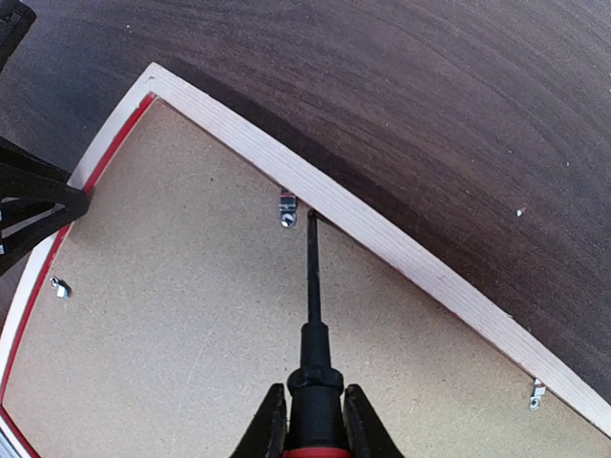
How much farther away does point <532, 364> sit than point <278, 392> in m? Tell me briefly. 0.049 m more distance.
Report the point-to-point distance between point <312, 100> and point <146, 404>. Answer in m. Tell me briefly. Approximately 0.203 m.
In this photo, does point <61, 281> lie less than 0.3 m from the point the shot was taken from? Yes
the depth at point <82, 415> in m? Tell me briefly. It's roughly 0.158 m from the lens.
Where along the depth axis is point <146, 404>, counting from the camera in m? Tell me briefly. The camera is 0.154 m from point <146, 404>.
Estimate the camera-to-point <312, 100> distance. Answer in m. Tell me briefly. Looks like 0.175 m.
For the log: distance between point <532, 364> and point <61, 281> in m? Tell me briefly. Around 0.285 m.
